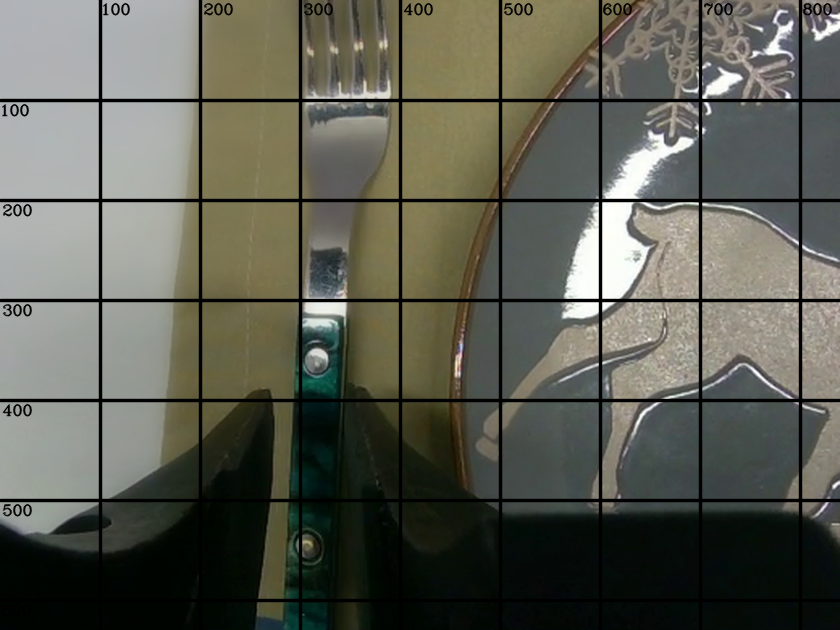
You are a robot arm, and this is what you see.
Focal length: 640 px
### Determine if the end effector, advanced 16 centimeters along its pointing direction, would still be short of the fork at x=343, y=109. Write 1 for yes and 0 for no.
0

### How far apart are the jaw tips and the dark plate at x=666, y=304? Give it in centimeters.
8.3 centimeters

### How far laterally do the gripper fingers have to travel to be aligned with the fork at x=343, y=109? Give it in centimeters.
right 0.9 centimeters

